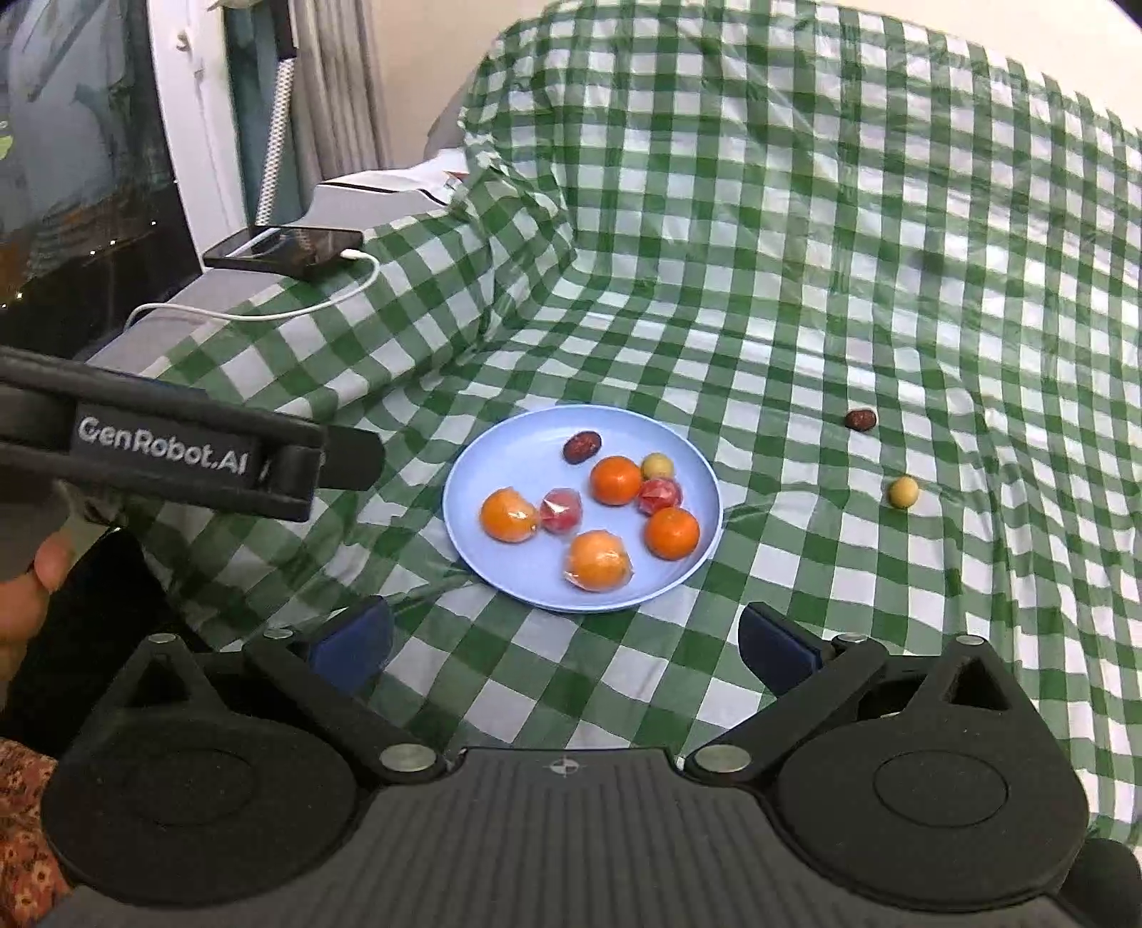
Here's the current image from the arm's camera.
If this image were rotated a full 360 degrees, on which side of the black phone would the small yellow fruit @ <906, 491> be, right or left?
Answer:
Right
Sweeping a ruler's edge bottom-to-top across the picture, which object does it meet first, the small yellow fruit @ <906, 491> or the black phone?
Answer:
The small yellow fruit
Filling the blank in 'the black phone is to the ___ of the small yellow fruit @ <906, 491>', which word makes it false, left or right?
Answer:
Right
